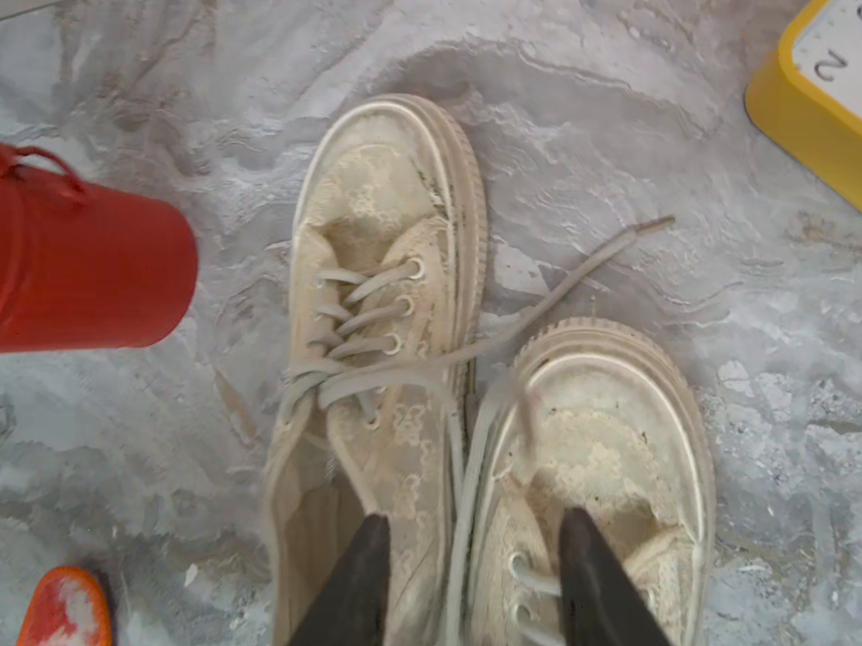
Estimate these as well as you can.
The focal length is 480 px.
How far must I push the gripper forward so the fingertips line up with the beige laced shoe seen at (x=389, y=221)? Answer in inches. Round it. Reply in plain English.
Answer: In the gripper's forward direction, the gap from the tips to the beige laced shoe seen at (x=389, y=221) measures 6 in.
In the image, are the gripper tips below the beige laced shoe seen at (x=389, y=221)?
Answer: Yes.
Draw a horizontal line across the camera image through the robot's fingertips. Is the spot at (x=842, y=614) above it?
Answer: No.
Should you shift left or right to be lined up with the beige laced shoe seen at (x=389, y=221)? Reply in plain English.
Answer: To bring the tool in line with the beige laced shoe seen at (x=389, y=221), nudge it left.
